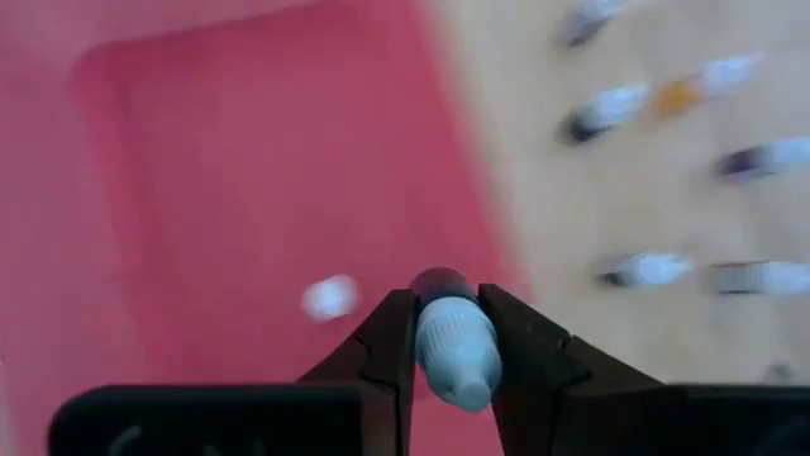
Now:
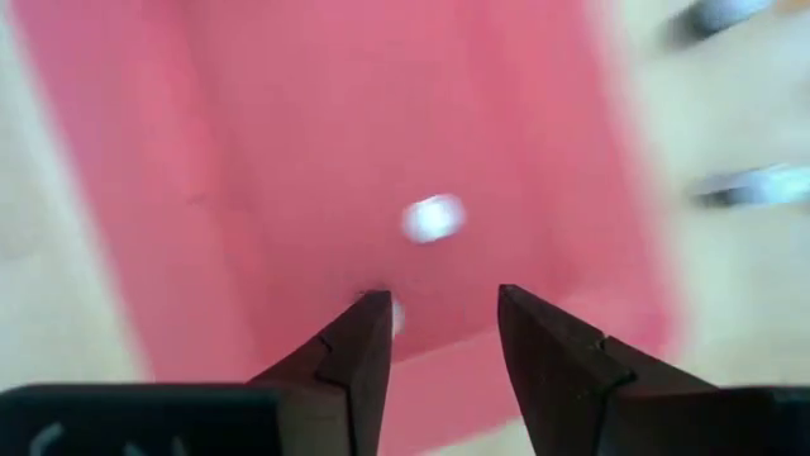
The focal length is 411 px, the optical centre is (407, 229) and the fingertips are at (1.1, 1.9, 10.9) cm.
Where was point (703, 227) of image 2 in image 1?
[604, 305]
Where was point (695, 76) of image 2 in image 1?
[585, 170]
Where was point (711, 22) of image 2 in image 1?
[592, 125]
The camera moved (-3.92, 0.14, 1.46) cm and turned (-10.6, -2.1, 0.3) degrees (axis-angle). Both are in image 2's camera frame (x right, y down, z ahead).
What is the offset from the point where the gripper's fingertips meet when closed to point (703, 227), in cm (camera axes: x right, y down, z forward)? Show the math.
Match in image 1: (604, 305)
Lens distortion: small
Corrected for the turn = (604, 305) rotated by (10.6, 2.1, -0.3) degrees = (620, 228)
Parallax in x = 620 − 703 = -83 px
Pixels from centre = 620 − 407 = 213 px
Depth = (focal length × move right − pixels from centre × move ahead) ÷ parallax = (411 × (-3.92) − 213 × 1.46) ÷ (-83) = (-1611.12 − 310.98) ÷ (-83) = -1922.1 ÷ (-83) = 23.2 cm
Right of the camera ≈ 17.0 cm
Down from the camera ≈ -0.1 cm
Offset = (right, down, depth) − fingertips = (17.0, -0.1, 23.2) − (1.1, 1.9, 10.9) = (15.9, -2.0, 12.3) cm
Is that point where the fingertips would close? no
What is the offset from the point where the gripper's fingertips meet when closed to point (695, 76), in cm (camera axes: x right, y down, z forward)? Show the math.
Match in image 1: (585, 170)
Lens distortion: small
Corrected for the turn = (585, 170) rotated by (10.6, 2.1, -0.3) degrees = (611, 86)
Parallax in x = 611 − 695 = -84 px
Pixels from centre = 611 − 407 = 204 px
Depth = (focal length × move right − pixels from centre × move ahead) ÷ parallax = (411 × (-3.92) − 204 × 1.46) ÷ (-84) = (-1611.12 − 297.84) ÷ (-84) = -1908.96 ÷ (-84) = 22.7 cm
Right of the camera ≈ 16.2 cm
Down from the camera ≈ -8.6 cm
Offset = (right, down, depth) − fingertips = (16.2, -8.6, 22.7) − (1.1, 1.9, 10.9) = (15.1, -10.5, 11.8) cm
Is that point where the fingertips would close? no
